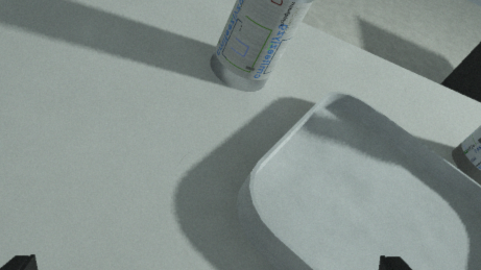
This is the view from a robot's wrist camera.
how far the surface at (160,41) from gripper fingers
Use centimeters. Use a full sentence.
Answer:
Measured at the fingertips, my distance to the surface at (160,41) is 27.8 centimeters.
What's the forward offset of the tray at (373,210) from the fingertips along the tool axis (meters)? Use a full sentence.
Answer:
In the gripper's forward direction, the gap from the tips to the tray at (373,210) measures 0.171 meters.
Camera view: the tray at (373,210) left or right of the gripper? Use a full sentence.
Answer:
Relative to my fingers, the tray at (373,210) is on my right.
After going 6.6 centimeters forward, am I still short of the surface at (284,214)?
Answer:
Yes.
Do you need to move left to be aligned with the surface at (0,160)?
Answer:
Yes.
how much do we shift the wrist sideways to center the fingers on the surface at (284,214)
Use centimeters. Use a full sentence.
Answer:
The left/right displacement of the surface at (284,214) relative to the tool tip is 4.0 centimeters to the right.
